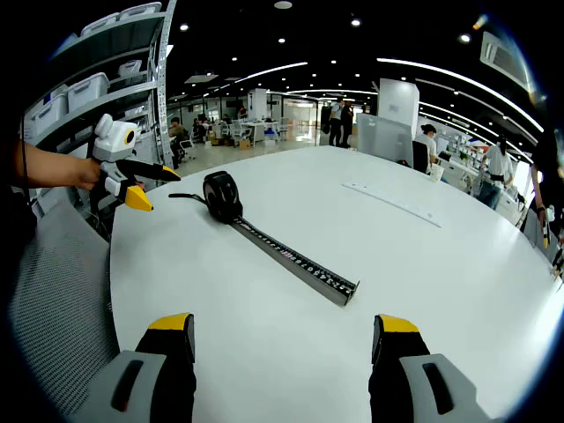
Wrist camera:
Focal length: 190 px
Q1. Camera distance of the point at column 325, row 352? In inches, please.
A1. about 5.7 inches

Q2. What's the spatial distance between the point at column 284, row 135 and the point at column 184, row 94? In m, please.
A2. about 3.350 meters

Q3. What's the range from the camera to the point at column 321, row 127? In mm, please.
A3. about 4749 millimeters

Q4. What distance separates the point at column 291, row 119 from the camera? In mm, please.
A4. about 4920 millimeters

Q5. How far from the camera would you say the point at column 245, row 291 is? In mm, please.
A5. about 207 millimeters

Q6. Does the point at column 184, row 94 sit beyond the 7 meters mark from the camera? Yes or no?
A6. no

